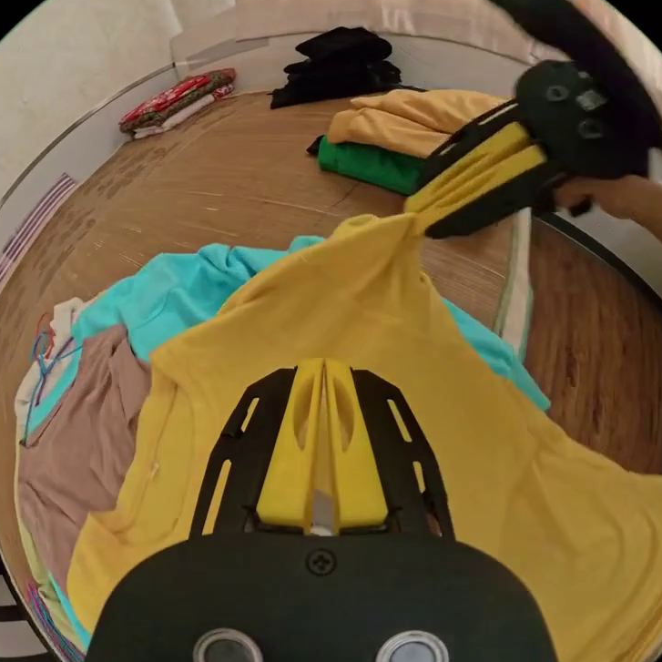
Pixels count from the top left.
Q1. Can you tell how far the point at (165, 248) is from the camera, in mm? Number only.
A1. 427

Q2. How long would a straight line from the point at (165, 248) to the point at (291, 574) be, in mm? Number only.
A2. 545

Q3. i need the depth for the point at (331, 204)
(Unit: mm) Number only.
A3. 413

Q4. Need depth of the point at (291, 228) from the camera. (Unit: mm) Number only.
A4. 392

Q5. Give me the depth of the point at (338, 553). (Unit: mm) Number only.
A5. 42

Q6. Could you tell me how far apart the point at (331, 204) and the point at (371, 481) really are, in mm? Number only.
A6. 435

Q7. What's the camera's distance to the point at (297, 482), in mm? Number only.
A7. 64

